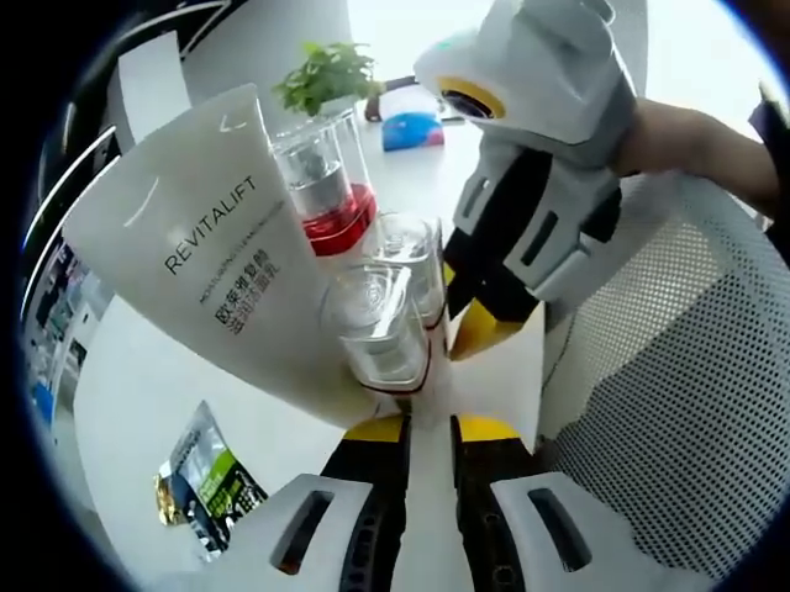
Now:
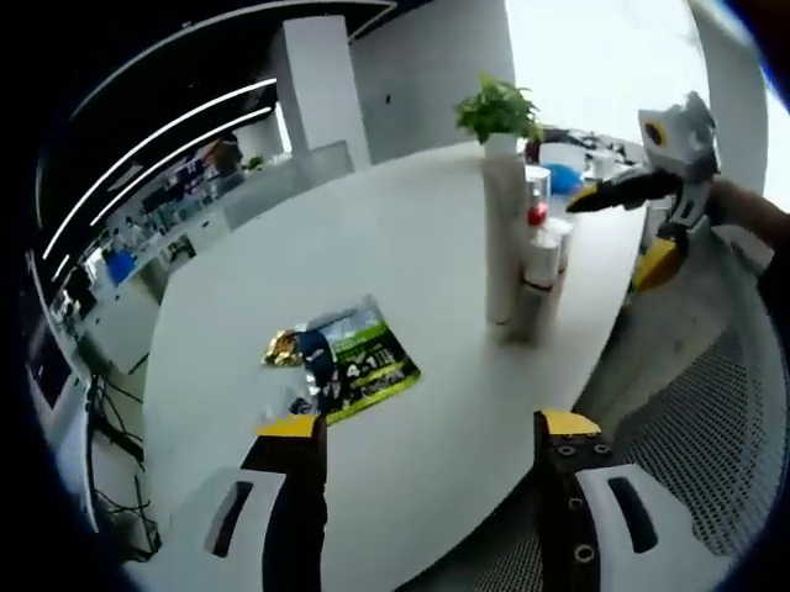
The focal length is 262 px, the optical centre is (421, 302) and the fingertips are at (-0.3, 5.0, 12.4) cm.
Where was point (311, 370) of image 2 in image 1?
[201, 528]
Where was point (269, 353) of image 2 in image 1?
[162, 508]
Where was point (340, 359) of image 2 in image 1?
[212, 512]
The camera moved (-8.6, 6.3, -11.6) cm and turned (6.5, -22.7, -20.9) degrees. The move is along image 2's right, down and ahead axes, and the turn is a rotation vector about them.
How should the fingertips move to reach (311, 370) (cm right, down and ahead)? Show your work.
Match in image 1: (201, 528)
Lens distortion: too large to triangulate
Estimated depth ≈ 27.4 cm
Right of the camera ≈ -12.6 cm
Down from the camera ≈ 7.8 cm
Offset = (right, down, depth) - fingertips = (-12.6, 7.8, 27.4) - (-0.3, 5.0, 12.4) = (-12.3, 2.8, 15.0) cm
Would closing now pinch that exact spot? no
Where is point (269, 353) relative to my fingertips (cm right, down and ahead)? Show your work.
Match in image 1: (162, 508)
Lens distortion: too large to triangulate
Estimated depth ≈ 30.3 cm
Right of the camera ≈ -20.3 cm
Down from the camera ≈ 6.7 cm
Offset = (right, down, depth) - fingertips = (-20.3, 6.7, 30.3) - (-0.3, 5.0, 12.4) = (-20.0, 1.7, 17.9) cm
Would closing now pinch that exact spot? no
